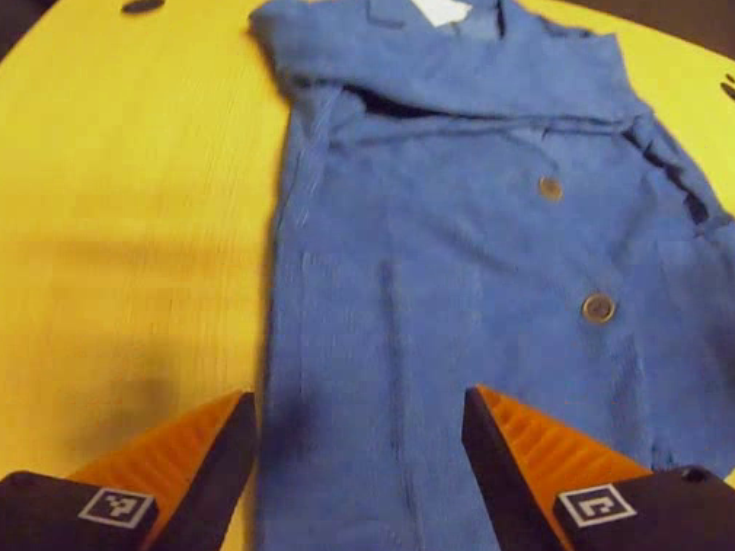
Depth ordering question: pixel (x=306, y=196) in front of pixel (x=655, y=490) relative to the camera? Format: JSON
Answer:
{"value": false}
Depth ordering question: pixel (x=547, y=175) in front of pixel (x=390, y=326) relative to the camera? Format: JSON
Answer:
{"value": false}
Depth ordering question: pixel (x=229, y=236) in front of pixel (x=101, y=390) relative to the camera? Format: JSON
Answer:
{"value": false}
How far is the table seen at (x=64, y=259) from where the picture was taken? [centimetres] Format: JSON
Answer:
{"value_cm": 26.9}
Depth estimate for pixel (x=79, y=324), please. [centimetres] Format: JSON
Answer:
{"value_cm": 25.1}
